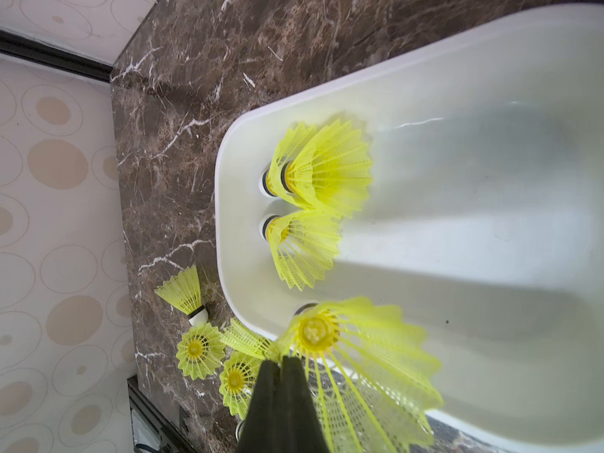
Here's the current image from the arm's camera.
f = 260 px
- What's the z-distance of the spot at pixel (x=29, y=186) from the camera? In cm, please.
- 49.9 centimeters
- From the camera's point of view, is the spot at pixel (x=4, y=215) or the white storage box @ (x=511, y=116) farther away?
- the spot at pixel (x=4, y=215)
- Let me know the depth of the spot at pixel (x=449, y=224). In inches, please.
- 7.0 inches
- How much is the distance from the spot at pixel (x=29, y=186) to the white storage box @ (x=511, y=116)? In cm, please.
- 77.9 centimeters
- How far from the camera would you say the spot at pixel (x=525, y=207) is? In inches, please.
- 6.1 inches
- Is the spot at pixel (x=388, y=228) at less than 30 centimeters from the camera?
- yes
